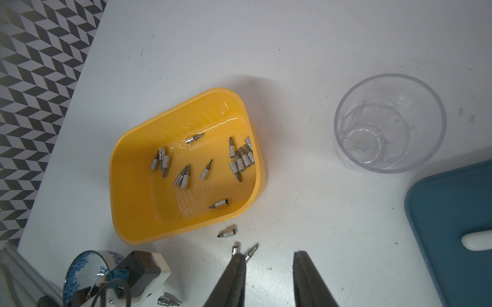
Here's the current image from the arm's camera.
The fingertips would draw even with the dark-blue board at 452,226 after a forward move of 8.0 centimetres.
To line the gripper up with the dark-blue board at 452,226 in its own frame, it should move 21.9 centimetres right and 6.2 centimetres down.
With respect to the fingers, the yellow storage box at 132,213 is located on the left.
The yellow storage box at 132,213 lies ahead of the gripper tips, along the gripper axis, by 15.0 centimetres.
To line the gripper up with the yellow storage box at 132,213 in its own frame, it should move 20.2 centimetres left and 11.3 centimetres down.
